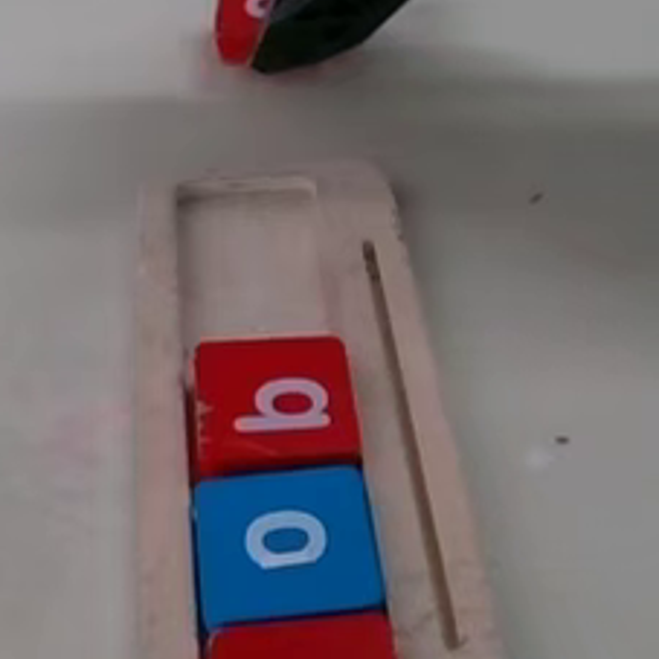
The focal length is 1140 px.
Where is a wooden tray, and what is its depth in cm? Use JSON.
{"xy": [300, 254], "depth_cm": 25.3}
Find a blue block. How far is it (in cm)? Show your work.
Pixel: (285, 547)
Endpoints: (199, 556), (372, 534)
Span in the image = √((372 − 199)² + (556 − 534)²) = 174 px
Real span ≈ 3.0 cm
Distance from the camera = focal length × real span ÷ span in the image = 1140 × 3.0 ÷ 174 = 19.7 cm
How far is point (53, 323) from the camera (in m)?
0.25
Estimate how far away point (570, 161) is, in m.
0.28
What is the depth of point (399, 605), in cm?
19.5
